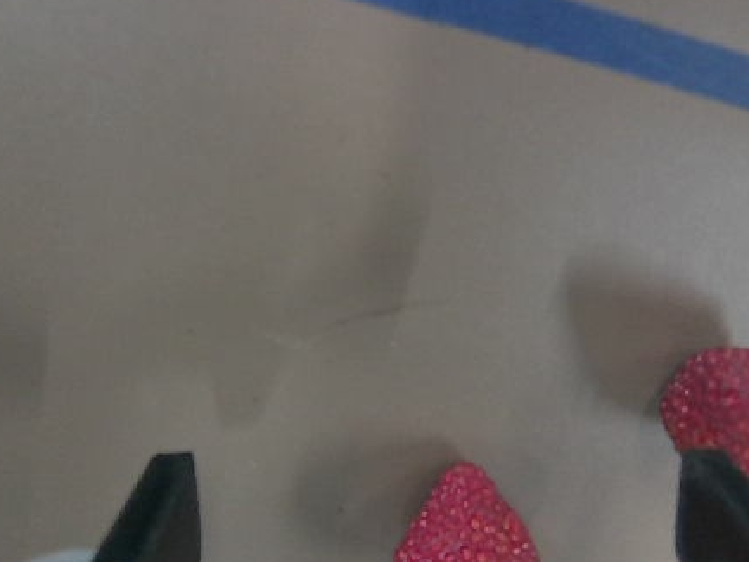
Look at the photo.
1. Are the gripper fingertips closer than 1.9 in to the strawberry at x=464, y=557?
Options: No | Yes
Yes
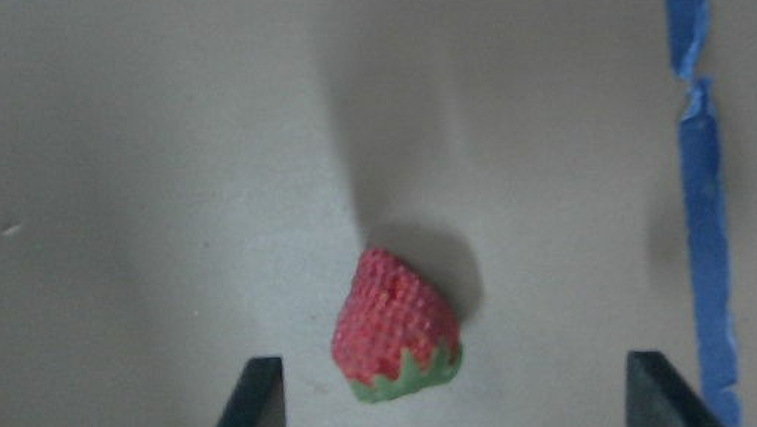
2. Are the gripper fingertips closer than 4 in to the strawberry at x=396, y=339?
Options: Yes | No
Yes
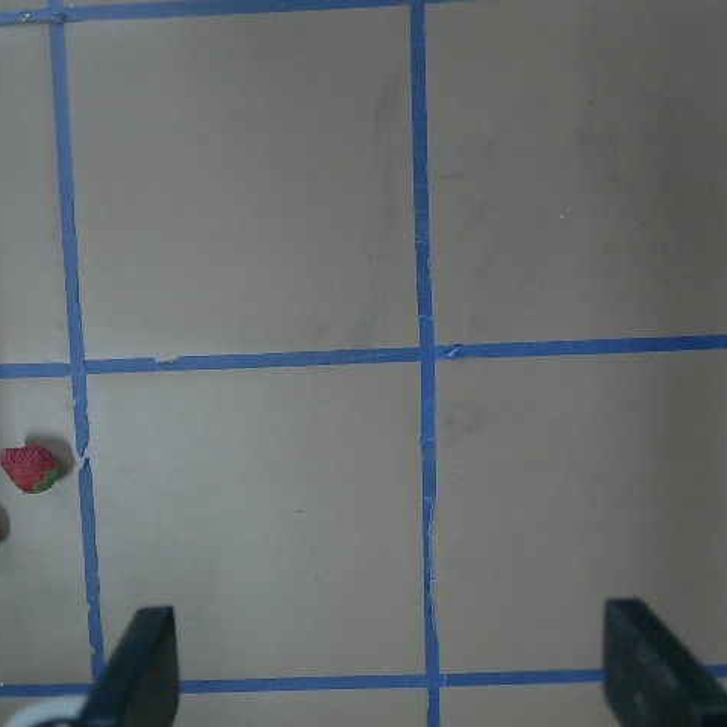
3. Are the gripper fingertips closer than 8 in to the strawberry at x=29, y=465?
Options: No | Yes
No
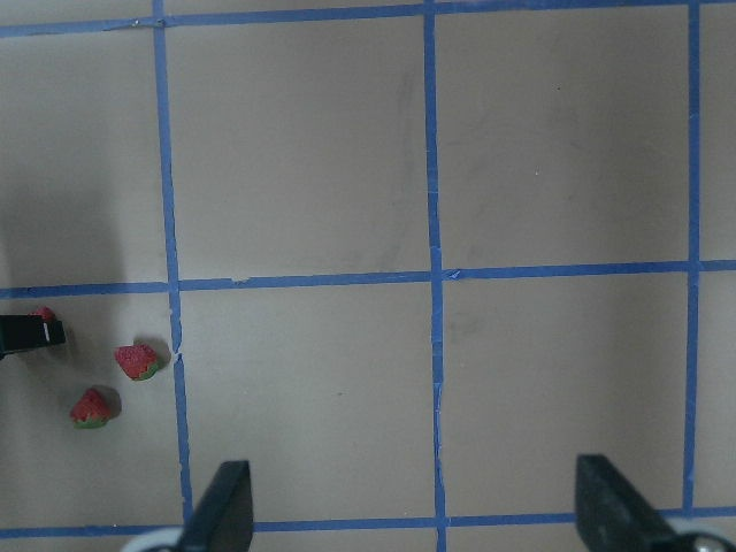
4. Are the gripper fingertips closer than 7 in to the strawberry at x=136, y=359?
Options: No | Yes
No
